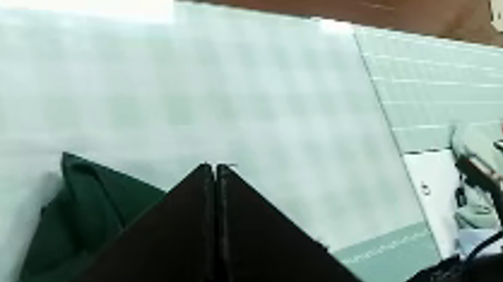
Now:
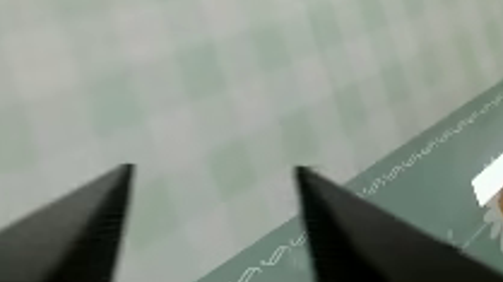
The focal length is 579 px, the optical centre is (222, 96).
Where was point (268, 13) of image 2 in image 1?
[196, 148]
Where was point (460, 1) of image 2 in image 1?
[357, 163]
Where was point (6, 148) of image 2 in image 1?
[1, 204]
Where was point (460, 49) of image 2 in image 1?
[357, 199]
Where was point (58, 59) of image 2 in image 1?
[44, 154]
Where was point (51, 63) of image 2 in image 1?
[39, 156]
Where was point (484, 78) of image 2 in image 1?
[379, 225]
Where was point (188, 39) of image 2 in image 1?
[135, 157]
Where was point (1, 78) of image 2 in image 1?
[5, 160]
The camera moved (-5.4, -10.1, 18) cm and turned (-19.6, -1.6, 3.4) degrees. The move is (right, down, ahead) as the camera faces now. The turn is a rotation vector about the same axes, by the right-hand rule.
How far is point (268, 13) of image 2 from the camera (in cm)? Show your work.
In image 1: (196, 148)
Lens distortion: small
Corrected for the turn = (196, 148) rotated by (19.6, 1.6, -3.4) degrees = (209, -52)
Parallax in y = -52 - 13 = -65 px
Pixels from centre = -52 - 96 = -148 px
Depth = (focal length * move down - pixels from centre * move ahead) / parallax = (579 * (-10.1) - (-148) * 18) / (-65) = (-5847.9 - (-2664)) / (-65) = -3183.9 / (-65) = 49.0 cm
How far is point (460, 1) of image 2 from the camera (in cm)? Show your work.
In image 1: (357, 163)
Lens distortion: small
Corrected for the turn = (357, 163) rotated by (19.6, 1.6, -3.4) degrees = (375, -47)
Parallax in x = 375 - 460 = -85 px
Pixels from centre = 375 - 222 = 153 px
Depth = (focal length * move right - pixels from centre * move ahead) / parallax = (579 * (-5.4) - 153 * 18) / (-85) = (-3126.6 - 2754) / (-85) = -5880.6 / (-85) = 69.2 cm
